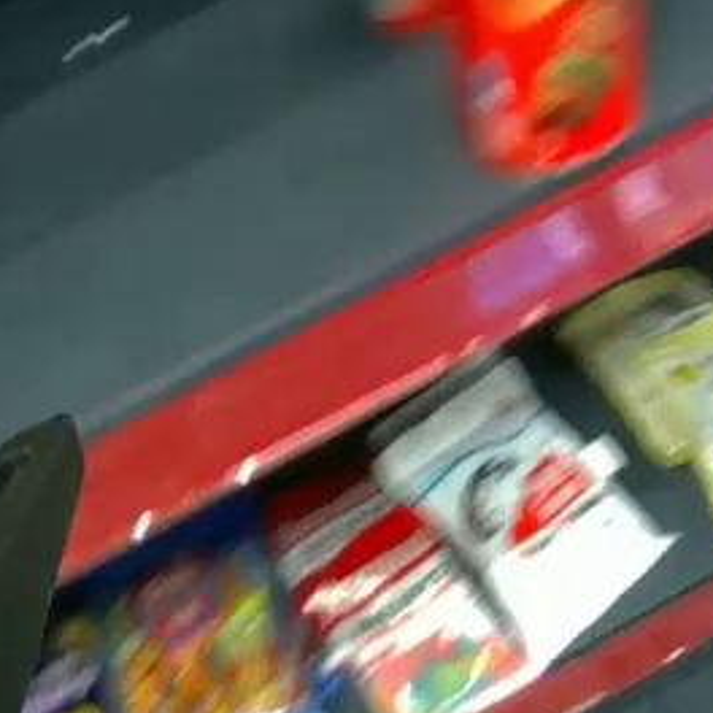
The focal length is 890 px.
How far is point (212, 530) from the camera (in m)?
0.793
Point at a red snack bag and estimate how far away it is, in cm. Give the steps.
Position in the image: (403, 627)
Opposite edges: (315, 654), (449, 555)
Apparent span = √((449 - 315)² + (654 - 555)²) = 167 px
Physical span ≈ 13.5 cm
Distance from the camera = focal length × physical span / apparent span = 890 × 13.5 / 167 = 71.9 cm
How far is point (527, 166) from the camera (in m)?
0.342
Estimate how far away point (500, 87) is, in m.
0.324
